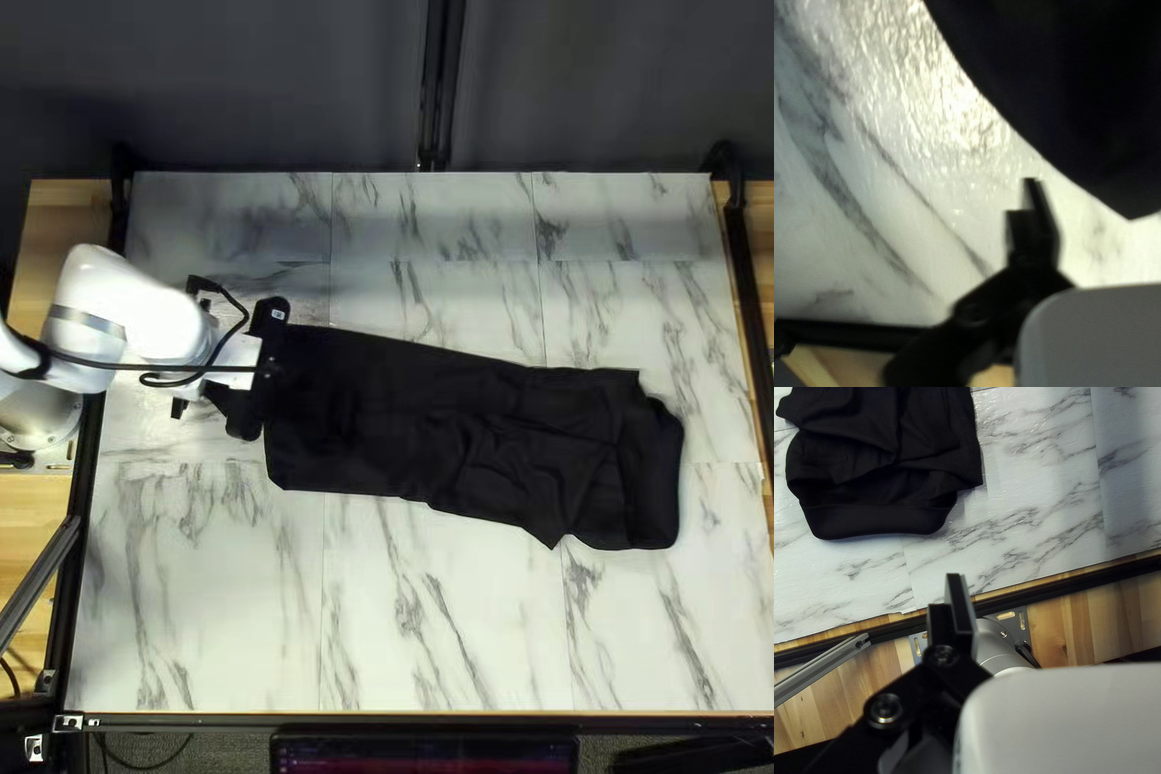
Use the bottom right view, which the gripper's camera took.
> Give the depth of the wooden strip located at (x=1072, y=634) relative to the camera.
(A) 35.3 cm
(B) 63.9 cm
(B) 63.9 cm
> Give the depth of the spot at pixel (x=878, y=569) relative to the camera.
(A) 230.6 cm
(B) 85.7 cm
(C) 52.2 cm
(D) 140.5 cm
(C) 52.2 cm
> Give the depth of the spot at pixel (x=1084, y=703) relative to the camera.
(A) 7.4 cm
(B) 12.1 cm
(A) 7.4 cm
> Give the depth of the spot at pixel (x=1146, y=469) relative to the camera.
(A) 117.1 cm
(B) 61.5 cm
(B) 61.5 cm
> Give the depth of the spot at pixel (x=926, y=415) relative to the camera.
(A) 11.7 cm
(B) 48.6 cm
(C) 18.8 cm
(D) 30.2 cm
(B) 48.6 cm
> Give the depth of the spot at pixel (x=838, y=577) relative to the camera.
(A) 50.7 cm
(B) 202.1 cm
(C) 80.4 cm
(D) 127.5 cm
(A) 50.7 cm
